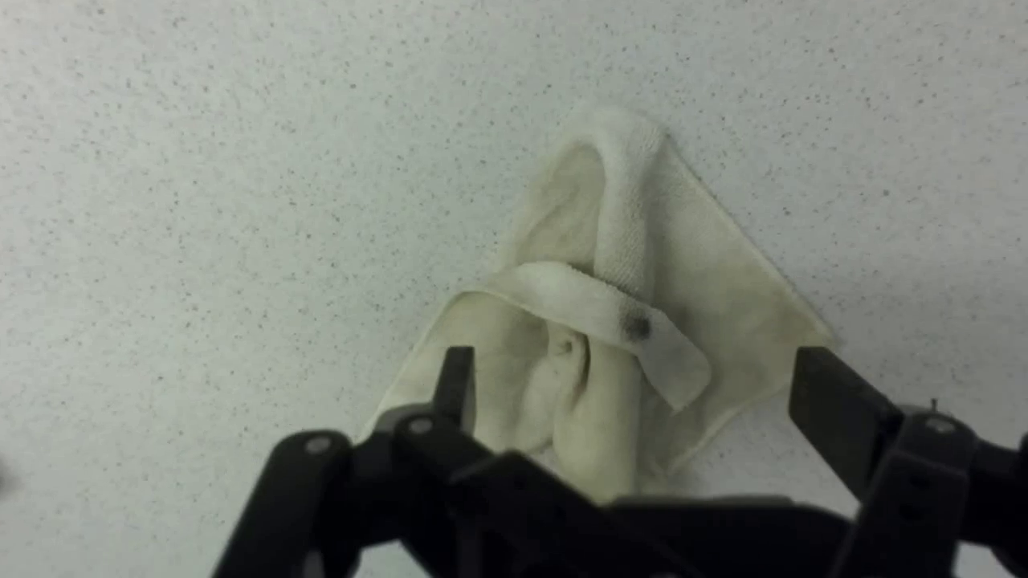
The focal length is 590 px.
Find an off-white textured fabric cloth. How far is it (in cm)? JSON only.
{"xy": [637, 323], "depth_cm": 29.2}
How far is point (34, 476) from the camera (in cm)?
33.7
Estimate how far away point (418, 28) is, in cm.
26.7
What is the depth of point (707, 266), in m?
0.305
